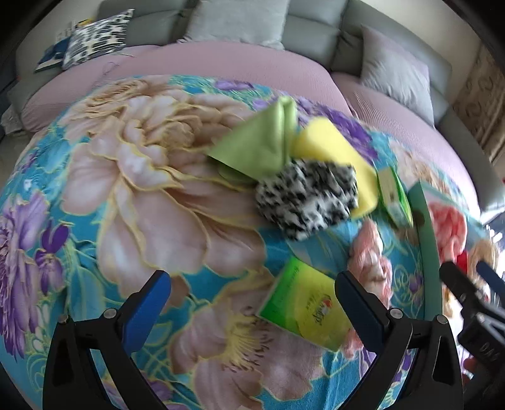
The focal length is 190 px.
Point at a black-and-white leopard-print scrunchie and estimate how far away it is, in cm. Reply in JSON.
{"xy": [311, 195], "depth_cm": 12.1}
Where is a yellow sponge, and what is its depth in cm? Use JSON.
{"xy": [321, 143], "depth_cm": 14.5}
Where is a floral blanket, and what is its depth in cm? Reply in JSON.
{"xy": [118, 195], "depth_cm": 14.8}
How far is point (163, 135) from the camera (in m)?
0.19
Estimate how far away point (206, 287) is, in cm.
12.8
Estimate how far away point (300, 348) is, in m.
0.11
